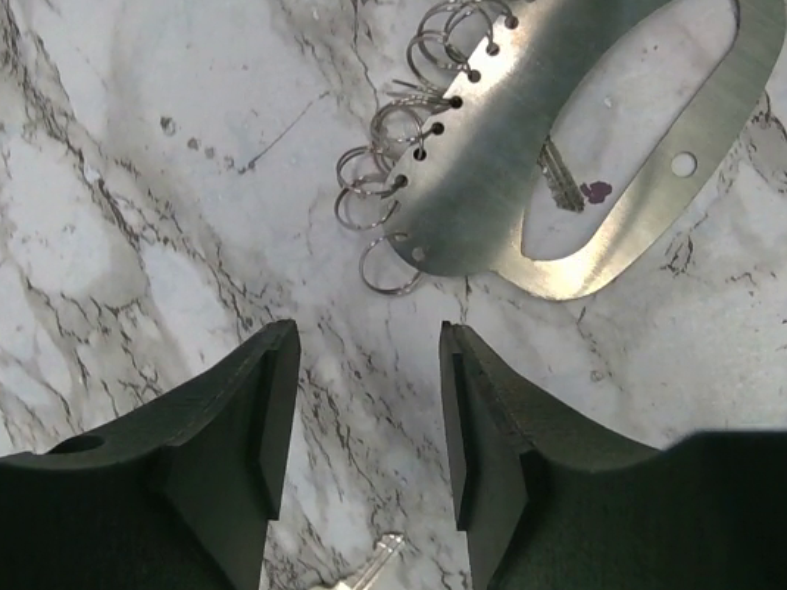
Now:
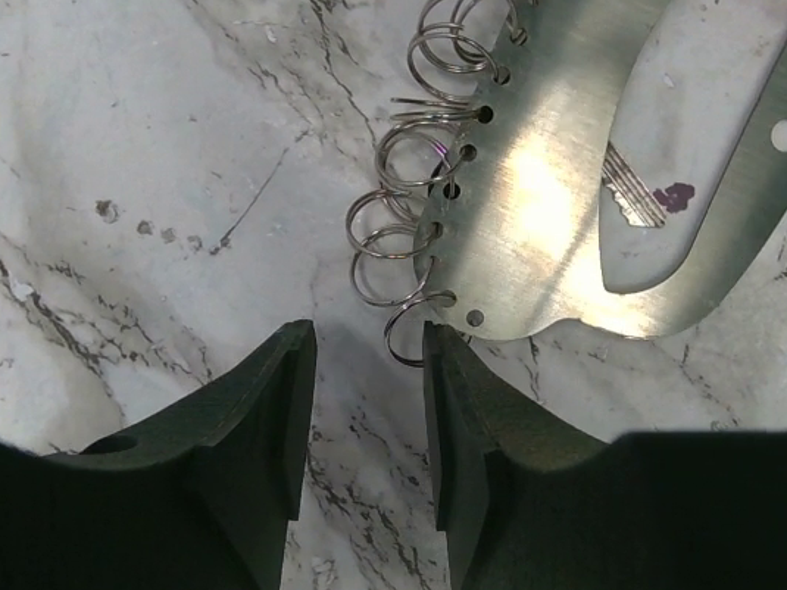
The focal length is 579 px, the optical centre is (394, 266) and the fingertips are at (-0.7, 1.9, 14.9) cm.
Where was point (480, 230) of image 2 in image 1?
[437, 190]
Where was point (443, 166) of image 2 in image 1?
[418, 135]
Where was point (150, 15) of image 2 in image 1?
out of view
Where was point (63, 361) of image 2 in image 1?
[112, 235]
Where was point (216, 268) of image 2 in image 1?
[241, 184]
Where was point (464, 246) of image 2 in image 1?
[422, 200]
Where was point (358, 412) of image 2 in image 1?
[326, 314]
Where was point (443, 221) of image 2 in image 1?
[409, 176]
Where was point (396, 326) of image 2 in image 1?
[368, 257]
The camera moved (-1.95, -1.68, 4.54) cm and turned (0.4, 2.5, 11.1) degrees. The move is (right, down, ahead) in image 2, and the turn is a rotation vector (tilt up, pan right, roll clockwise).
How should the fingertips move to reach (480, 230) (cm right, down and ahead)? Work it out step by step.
Match in image 1: (437, 190)
Lens distortion: small
Without the rotation = (437, 190) rotated by (-0.4, -2.5, -11.1) degrees = (397, 190)
Parallax in x = 397 - 480 = -83 px
Pixels from centre = 397 - 394 = 3 px
Depth = (focal length * move right - pixels from centre * move ahead) / parallax = (579 * (-1.95) - 3 * 4.54) / (-83) = (-1129.05 - 13.62) / (-83) = -1142.67 / (-83) = 13.8 cm
Right of the camera = (x - centre x) * depth / focal length = (480 - 394) * 13.8 / 579 = 2.0 cm
Down from the camera = (y - centre y) * depth / focal length = (230 - 266) * 13.8 / 579 = -0.9 cm
Offset = (right, down, depth) - fingertips = (2.0, -0.9, 13.8) - (-0.7, 1.9, 14.9) = (2.7, -2.8, -1.1) cm
Would the fingertips close on that exact spot? no
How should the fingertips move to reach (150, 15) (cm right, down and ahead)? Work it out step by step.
Match in image 1: out of view, so can't triangulate
Estimated depth ≈ 16.1 cm
Right of the camera ≈ -6.9 cm
Down from the camera ≈ -7.1 cm
Offset = (right, down, depth) - fingertips = (-6.9, -7.1, 16.1) - (-0.7, 1.9, 14.9) = (-6.2, -9.0, 1.2) cm
Would the fingertips close on that exact spot? no
